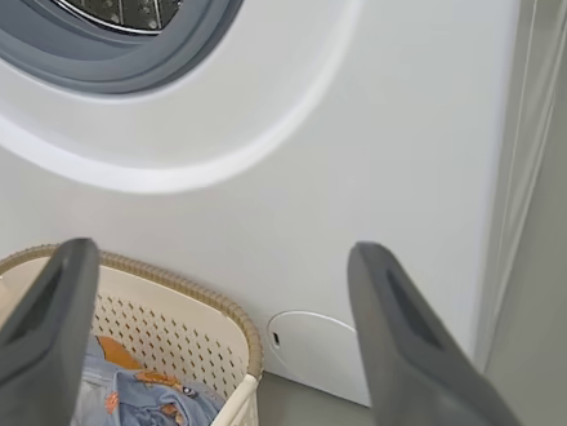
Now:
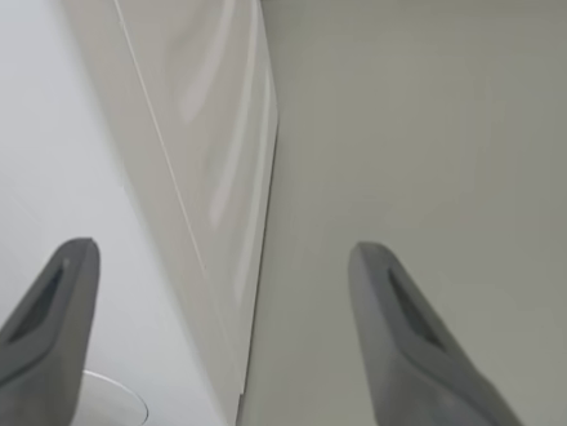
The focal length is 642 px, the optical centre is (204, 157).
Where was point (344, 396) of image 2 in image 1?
out of view
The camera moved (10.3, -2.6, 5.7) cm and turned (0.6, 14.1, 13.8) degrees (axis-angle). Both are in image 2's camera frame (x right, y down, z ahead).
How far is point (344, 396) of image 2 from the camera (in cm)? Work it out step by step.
Same point in image 1: out of view, so can't triangulate
Depth ~ 49.2 cm
